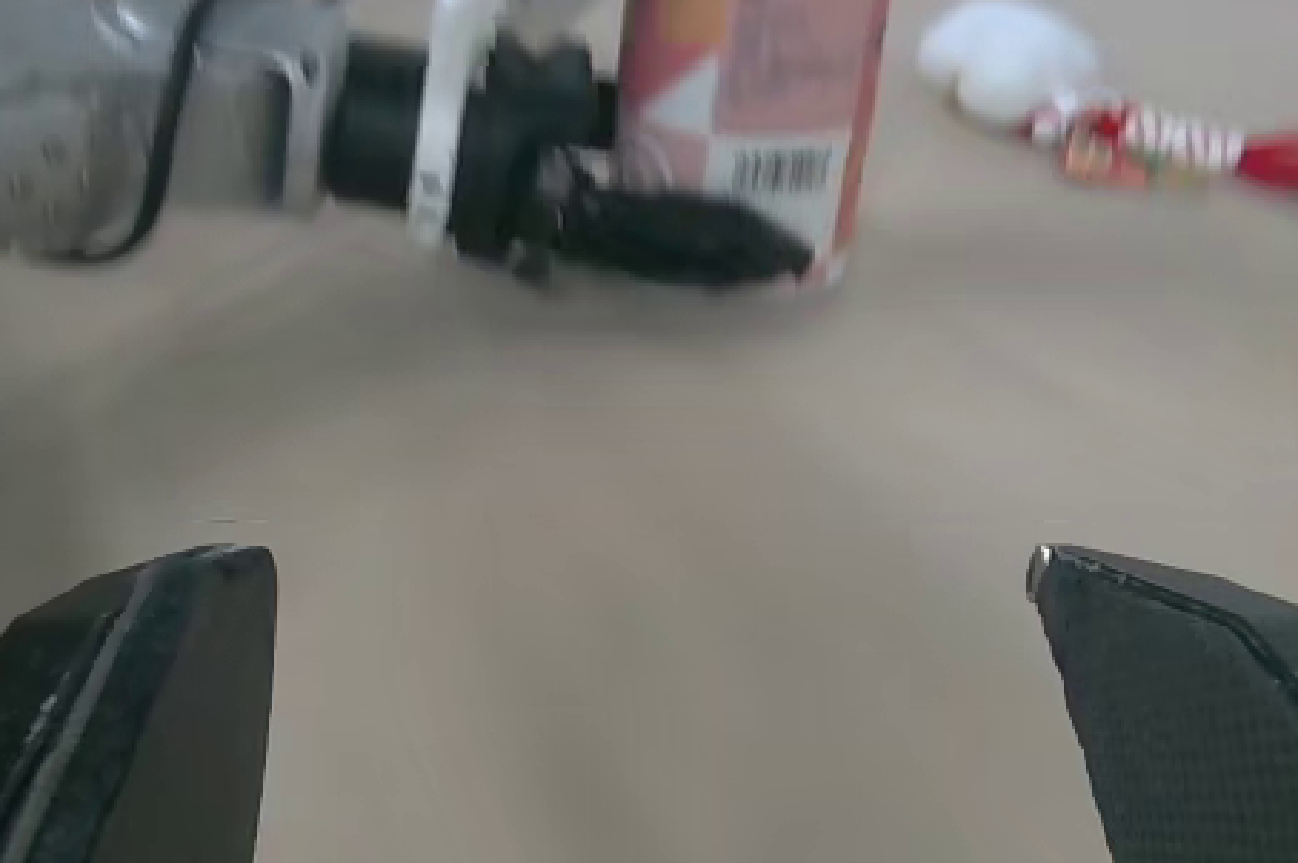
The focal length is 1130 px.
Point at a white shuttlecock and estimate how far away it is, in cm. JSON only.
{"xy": [1004, 55], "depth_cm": 43.7}
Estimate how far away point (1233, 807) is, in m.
0.073
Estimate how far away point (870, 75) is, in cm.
32.3
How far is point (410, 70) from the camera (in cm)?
32.4
